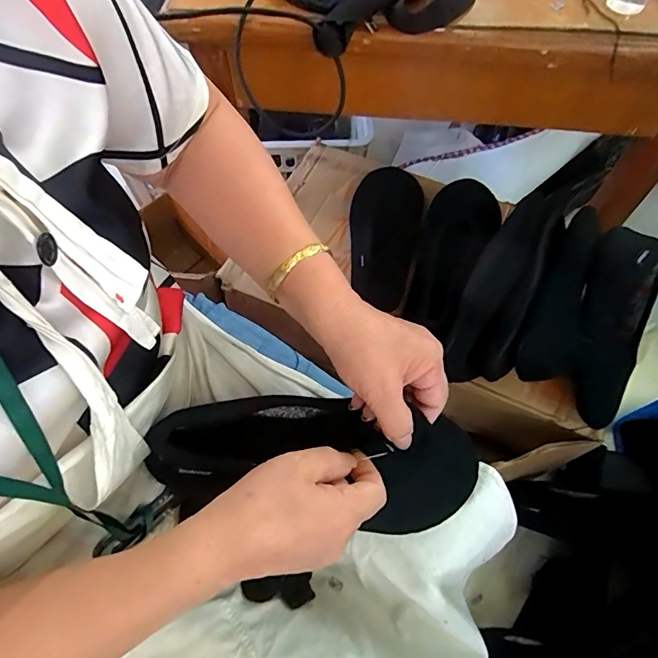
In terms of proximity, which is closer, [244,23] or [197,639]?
[197,639]

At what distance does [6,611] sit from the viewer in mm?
239

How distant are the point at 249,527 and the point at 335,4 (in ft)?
1.545

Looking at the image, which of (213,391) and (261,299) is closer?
(213,391)

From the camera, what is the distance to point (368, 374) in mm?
312

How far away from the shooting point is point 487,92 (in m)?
0.487

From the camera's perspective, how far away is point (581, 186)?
0.933 metres

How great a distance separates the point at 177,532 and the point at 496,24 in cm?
52.5

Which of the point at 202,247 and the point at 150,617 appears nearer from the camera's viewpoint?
the point at 150,617

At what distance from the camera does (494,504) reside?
0.360m

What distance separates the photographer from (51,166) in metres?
0.214

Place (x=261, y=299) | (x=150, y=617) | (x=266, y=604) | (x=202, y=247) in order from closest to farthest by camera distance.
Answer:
(x=150, y=617) < (x=266, y=604) < (x=261, y=299) < (x=202, y=247)

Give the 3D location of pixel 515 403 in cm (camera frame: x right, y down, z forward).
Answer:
(24.3, 9.7, 59.2)

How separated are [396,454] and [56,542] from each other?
0.249m

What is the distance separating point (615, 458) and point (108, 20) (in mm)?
870

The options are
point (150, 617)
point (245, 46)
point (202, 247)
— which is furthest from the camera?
point (202, 247)

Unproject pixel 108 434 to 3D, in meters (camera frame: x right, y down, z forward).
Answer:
(-0.130, 0.062, 0.267)

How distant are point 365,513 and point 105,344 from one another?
19.1 cm

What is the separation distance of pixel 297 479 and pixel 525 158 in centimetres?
93.8

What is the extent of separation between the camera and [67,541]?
32.0 centimetres

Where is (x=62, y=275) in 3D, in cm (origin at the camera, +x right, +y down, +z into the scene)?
(-13.1, -2.6, 22.3)

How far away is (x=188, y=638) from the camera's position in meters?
0.331

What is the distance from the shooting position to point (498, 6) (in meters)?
0.467
